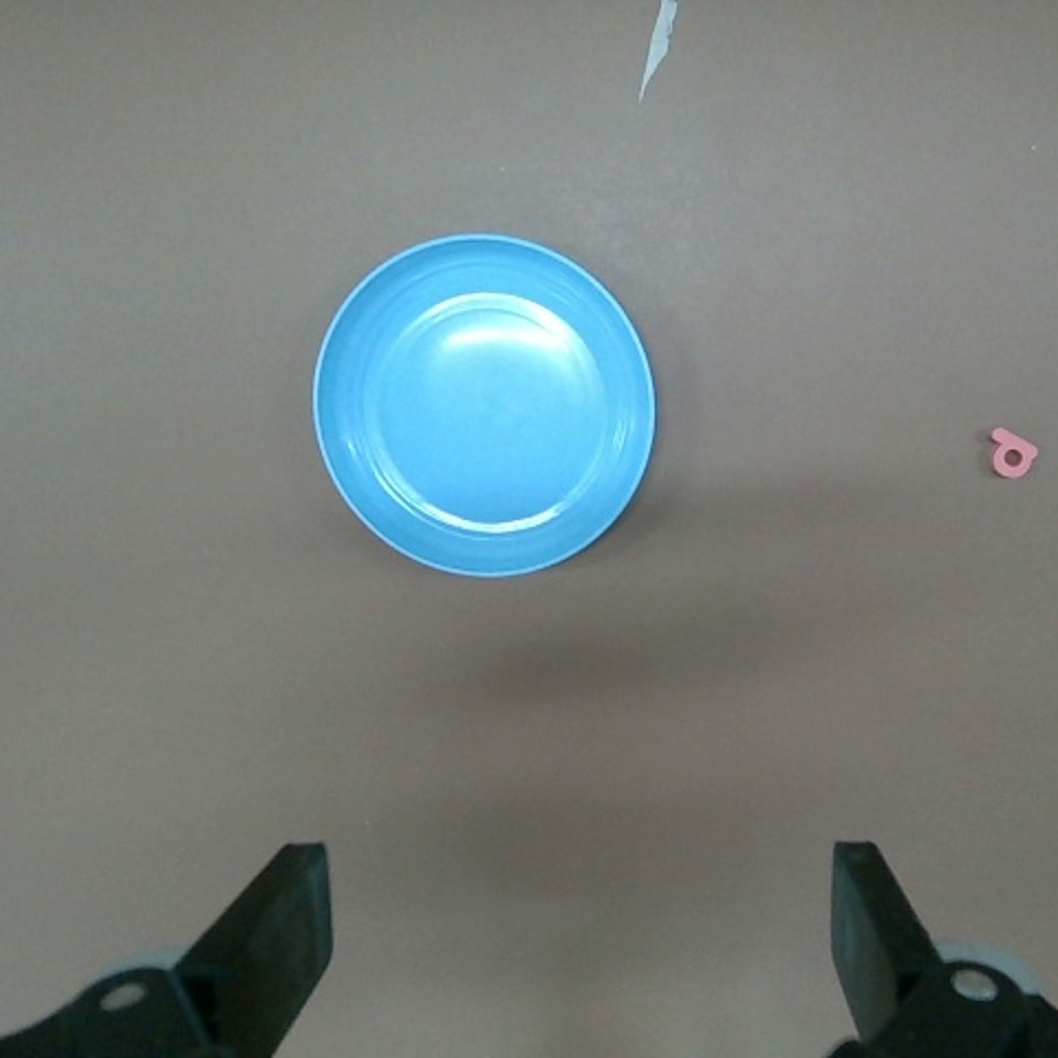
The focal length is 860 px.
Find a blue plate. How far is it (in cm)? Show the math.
Location: (486, 391)
Edges: (314, 406), (653, 406)
Size in the image = 653 - 314 = 339 px
Actual size ≈ 19.7 cm
Distance from the camera = focal length · actual size / size in the image = 860 · 19.7 / 339 = 50.0 cm
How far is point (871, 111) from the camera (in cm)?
49.0
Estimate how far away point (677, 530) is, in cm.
53.9
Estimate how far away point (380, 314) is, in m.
0.498
